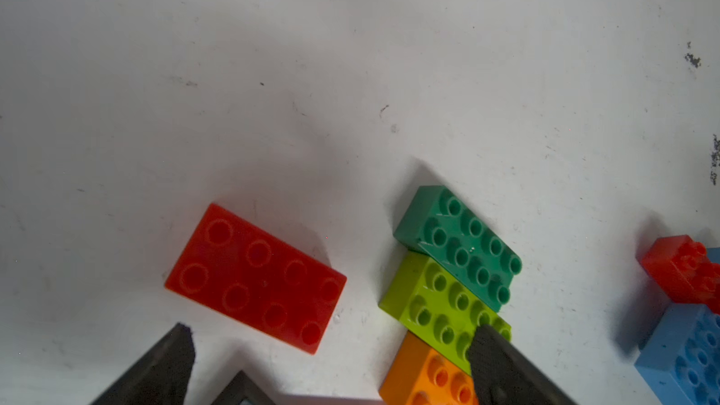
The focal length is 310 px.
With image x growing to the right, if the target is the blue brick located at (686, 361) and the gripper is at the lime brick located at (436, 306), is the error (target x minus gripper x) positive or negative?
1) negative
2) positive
2
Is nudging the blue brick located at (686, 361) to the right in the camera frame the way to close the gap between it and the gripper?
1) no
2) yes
1
